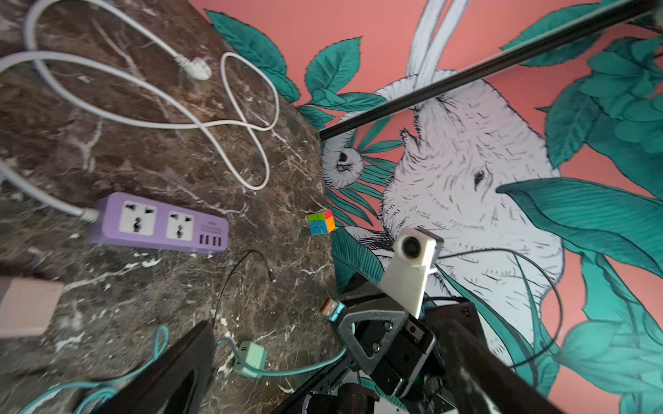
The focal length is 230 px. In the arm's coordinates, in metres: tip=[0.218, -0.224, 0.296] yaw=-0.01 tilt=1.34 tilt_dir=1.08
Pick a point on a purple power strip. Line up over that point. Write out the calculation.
Purple power strip: at (139, 222)
Going straight down, the gripper lands at: (38, 349)
Error right in the picture ≈ 0.017 m
Error up in the picture ≈ 0.118 m
Picture right, in the arm's axes = (cos(yaw), sin(yaw)) = (cos(-0.01), sin(-0.01)) = (1.000, -0.010)
Picture up, in the arm's axes = (-sin(yaw), cos(yaw)) = (0.010, 1.000)
Move = error right * picture right + error up * picture up = 0.017 * (1.000, -0.010) + 0.118 * (0.010, 1.000) = (0.018, 0.118) m
New position = tip + move = (0.218, -0.224) + (0.018, 0.118) = (0.236, -0.106) m
Distance to move = sqrt(0.018^2 + 0.118^2) = 0.119 m
Lined up already (within 0.02 m)? 0.119 >= 0.02, so no
